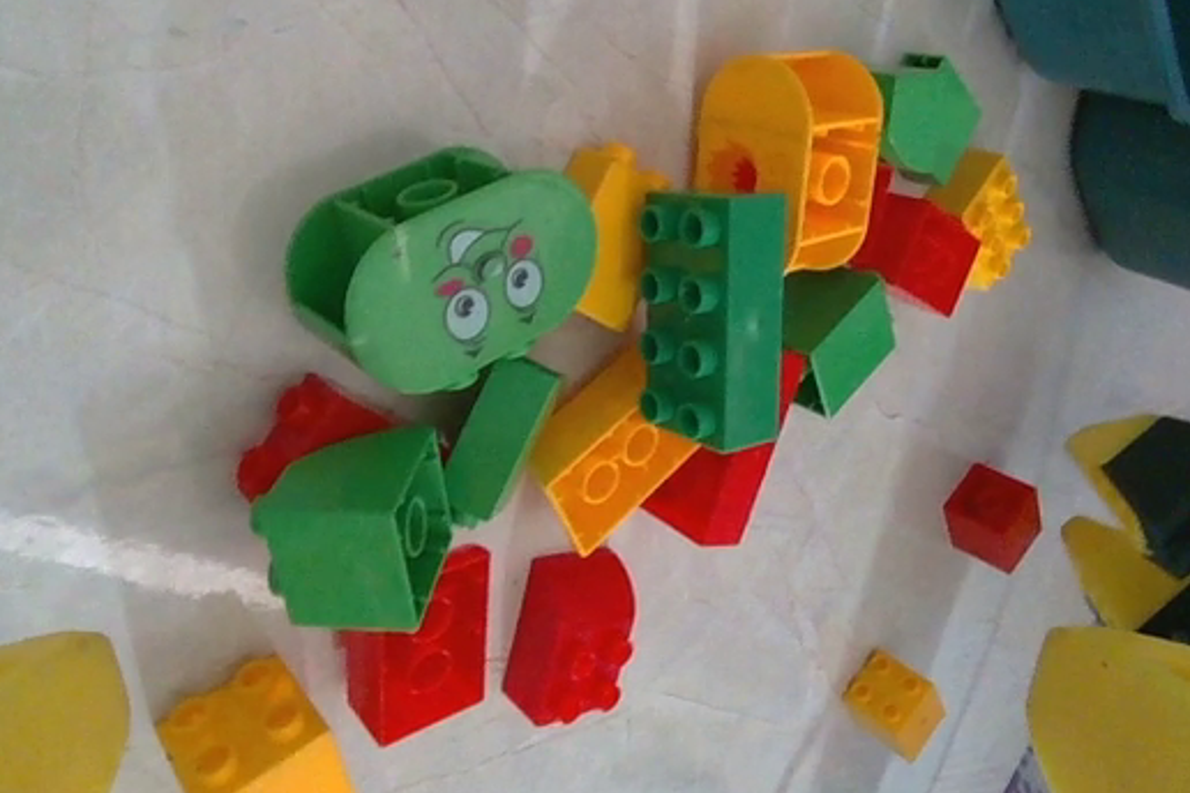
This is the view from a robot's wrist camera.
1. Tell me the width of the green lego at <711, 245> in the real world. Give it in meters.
roughly 0.034 meters
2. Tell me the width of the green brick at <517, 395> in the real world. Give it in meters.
roughly 0.016 meters
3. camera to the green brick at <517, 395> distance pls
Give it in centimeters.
21.3 centimeters or so.
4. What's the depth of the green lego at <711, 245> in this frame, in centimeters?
Depth: 21.5 centimeters.
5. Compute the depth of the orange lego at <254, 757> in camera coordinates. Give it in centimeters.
Roughly 19.8 centimeters from the viewpoint.
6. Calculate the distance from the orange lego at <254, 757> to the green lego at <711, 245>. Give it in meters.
The distance is about 0.155 meters.
